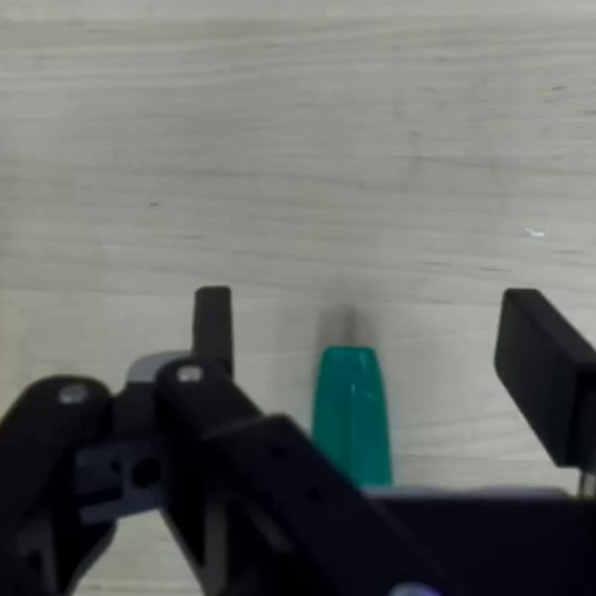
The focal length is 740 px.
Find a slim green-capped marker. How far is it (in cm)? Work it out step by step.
Position in the image: (353, 418)
Edge pixels: (312, 418), (387, 414)
Apparent span = √((387 − 312)² + (418 − 414)²) = 75 px
True span ≈ 2.0 cm
Depth = focal length × true span ÷ apparent span = 740 × 2.0 ÷ 75 = 19.7 cm
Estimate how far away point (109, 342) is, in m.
0.219
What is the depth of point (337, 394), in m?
0.200
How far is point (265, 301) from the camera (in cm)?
21.6
